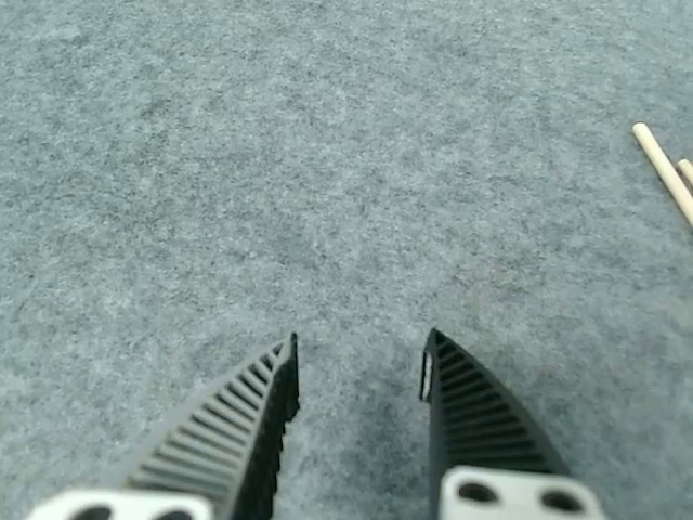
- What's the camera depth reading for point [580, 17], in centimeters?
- About 27.3cm
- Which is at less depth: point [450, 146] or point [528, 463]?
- Point [528, 463]
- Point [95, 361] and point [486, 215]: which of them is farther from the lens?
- Point [486, 215]
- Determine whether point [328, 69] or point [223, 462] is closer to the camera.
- Point [223, 462]
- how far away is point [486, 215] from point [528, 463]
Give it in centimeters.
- About 13.9cm
